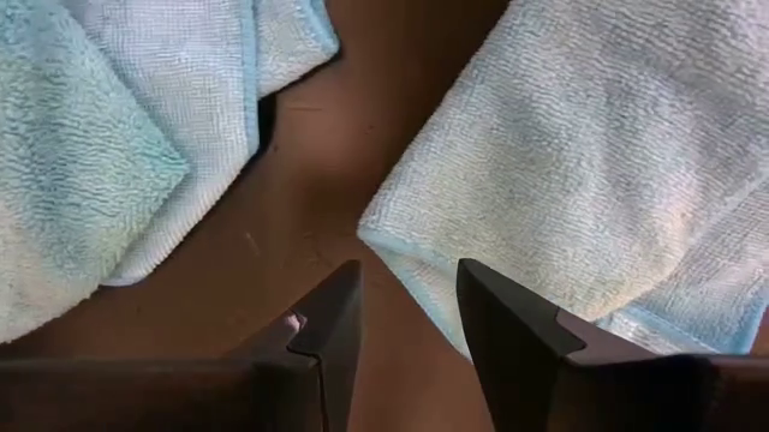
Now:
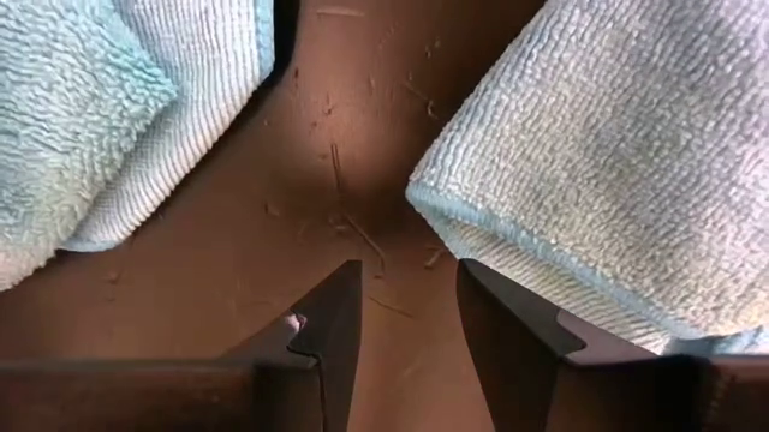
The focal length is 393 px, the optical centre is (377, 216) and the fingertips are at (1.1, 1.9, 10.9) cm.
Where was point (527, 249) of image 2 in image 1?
[444, 269]
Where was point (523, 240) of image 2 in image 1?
[440, 263]
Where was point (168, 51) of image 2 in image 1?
[183, 139]
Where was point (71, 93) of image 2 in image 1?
[119, 175]
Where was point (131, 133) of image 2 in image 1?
[158, 200]
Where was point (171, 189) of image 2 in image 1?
[184, 235]
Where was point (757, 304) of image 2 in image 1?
[596, 300]
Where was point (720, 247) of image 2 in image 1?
[565, 263]
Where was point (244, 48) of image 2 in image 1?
[237, 137]
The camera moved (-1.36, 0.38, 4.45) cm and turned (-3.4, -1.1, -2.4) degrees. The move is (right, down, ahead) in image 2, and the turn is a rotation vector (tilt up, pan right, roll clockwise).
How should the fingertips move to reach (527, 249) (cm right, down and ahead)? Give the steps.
Same point in image 1: (444, 269)
Lens distortion: small
Corrected for the turn = (444, 269) rotated by (3.4, 1.1, 2.4) degrees = (450, 248)
Shift in x = 450 - 527 = -77 px
Pixels from centre = 450 - 377 = 73 px
Depth = (focal length * move right - pixels from centre * move ahead) / shift = (393 * (-1.36) - 73 * 4.45) / (-77) = (-534.48 - 324.85) / (-77) = -859.33 / (-77) = 11.2 cm
Right of the camera = (x - centre x) * depth / focal length = (527 - 377) * 11.2 / 393 = 4.3 cm
Down from the camera = (y - centre y) * depth / focal length = (249 - 216) * 11.2 / 393 = 0.9 cm
Offset = (right, down, depth) - fingertips = (4.3, 0.9, 11.2) - (1.1, 1.9, 10.9) = (3.2, -1.0, 0.3) cm
Between the fingers? maybe
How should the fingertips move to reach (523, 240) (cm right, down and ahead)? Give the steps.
Same point in image 1: (440, 263)
Lens distortion: small
Corrected for the turn = (440, 263) rotated by (3.4, 1.1, 2.4) degrees = (446, 242)
Shift in x = 446 - 523 = -77 px
Pixels from centre = 446 - 377 = 69 px
Depth = (focal length * move right - pixels from centre * move ahead) / shift = (393 * (-1.36) - 69 * 4.45) / (-77) = (-534.48 - 307.05) / (-77) = -841.53 / (-77) = 10.9 cm
Right of the camera = (x - centre x) * depth / focal length = (523 - 377) * 10.9 / 393 = 4.0 cm
Down from the camera = (y - centre y) * depth / focal length = (240 - 216) * 10.9 / 393 = 0.7 cm
Offset = (right, down, depth) - fingertips = (4.0, 0.7, 10.9) - (1.1, 1.9, 10.9) = (2.9, -1.2, 0.0) cm
Between the fingers? maybe
